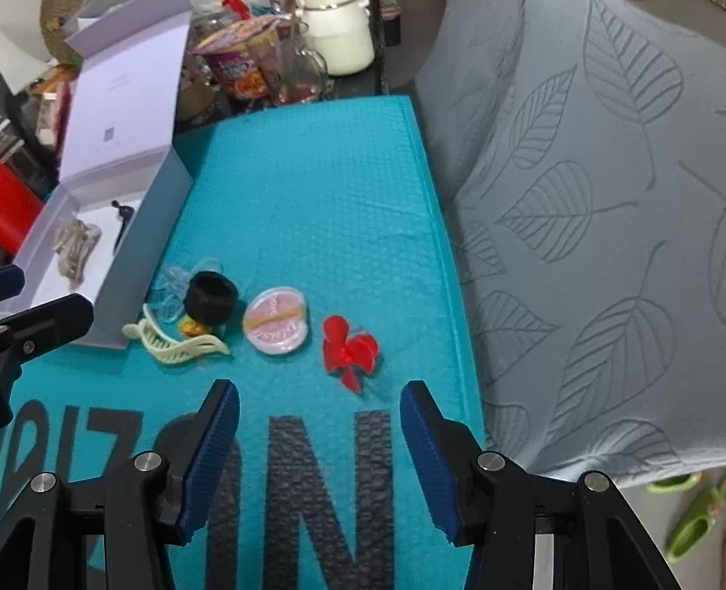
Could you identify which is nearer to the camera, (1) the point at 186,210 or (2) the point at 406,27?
(1) the point at 186,210

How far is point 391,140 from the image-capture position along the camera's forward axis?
0.371 m

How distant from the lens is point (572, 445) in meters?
0.263

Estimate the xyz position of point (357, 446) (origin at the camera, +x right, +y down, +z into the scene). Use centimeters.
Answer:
(-0.2, 9.9, 23.2)

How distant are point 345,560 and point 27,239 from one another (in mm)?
514

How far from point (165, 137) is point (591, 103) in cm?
44.3

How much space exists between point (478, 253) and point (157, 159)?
0.396 m

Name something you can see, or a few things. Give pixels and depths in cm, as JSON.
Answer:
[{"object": "red propeller", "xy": [349, 351], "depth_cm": 24.1}]

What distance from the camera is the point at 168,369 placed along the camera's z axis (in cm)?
28.0

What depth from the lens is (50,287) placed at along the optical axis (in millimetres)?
358

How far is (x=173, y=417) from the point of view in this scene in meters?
0.257

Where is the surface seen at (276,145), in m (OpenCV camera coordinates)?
(-0.097, -0.174, 0.401)

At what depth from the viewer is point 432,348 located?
257 millimetres

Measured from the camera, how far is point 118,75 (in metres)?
0.372

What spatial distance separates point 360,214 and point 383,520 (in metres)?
0.248

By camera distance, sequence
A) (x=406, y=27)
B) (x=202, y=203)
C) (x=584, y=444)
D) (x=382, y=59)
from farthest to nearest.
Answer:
1. (x=406, y=27)
2. (x=382, y=59)
3. (x=202, y=203)
4. (x=584, y=444)

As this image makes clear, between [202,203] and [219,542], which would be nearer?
[219,542]

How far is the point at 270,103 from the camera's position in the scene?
0.495 metres
